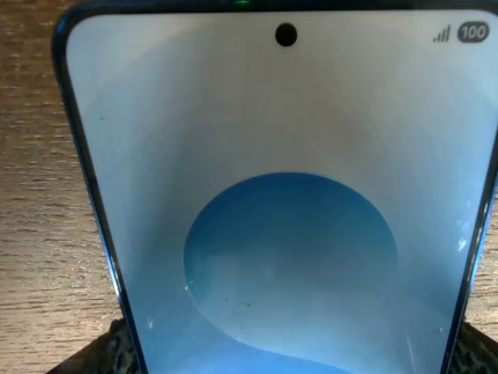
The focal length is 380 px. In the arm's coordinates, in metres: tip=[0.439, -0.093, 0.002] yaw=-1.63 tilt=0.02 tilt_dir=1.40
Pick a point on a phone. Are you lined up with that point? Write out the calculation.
Phone: at (291, 125)
Spot straight below the gripper: (292, 342)
Gap right in the picture ≈ 0.000 m
Gap up in the picture ≈ 0.057 m
Picture right, in the arm's axes = (cos(yaw), sin(yaw)) = (cos(-1.63), sin(-1.63)) = (-0.059, -0.998)
Picture up, in the arm's axes = (-sin(yaw), cos(yaw)) = (0.998, -0.059)
Move = gap right × picture right + gap up × picture up = 0.000 × (-0.059, -0.998) + 0.057 × (0.998, -0.059) = (0.057, -0.003) m
Goal = tip + move = (0.439, -0.093) + (0.057, -0.003) = (0.496, -0.096) m
Length of the move = √(0.057² + (-0.003)²) = 0.057 m
Lined up (within 0.02 m)? 0.057 ≥ 0.02, so no
